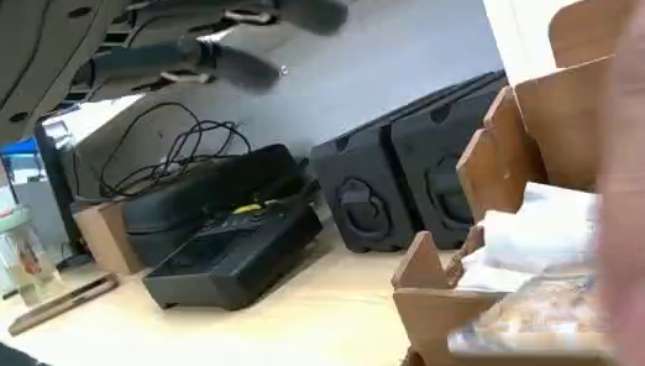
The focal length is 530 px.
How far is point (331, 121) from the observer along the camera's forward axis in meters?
0.673

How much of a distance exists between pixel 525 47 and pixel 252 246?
0.924 ft

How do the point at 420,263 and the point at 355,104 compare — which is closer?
the point at 420,263

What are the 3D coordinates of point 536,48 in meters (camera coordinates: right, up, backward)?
(0.121, 0.076, -0.302)

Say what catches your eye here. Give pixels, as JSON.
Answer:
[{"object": "cards", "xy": [534, 313]}]

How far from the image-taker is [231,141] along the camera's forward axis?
810mm

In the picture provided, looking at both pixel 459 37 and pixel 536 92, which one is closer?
pixel 536 92

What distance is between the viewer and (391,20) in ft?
1.886

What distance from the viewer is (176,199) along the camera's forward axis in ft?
2.044

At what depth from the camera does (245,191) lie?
64.3 centimetres

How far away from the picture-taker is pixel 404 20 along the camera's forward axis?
56.4 centimetres

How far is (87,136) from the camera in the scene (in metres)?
0.884

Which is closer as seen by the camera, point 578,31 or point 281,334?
point 578,31

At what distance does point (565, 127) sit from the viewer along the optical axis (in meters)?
0.187

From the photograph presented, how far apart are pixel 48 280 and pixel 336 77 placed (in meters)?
0.642

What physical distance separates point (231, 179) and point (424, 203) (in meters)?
0.325

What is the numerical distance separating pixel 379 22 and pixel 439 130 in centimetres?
27.4

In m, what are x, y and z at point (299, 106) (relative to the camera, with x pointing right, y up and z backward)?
(-0.029, 0.097, -0.701)
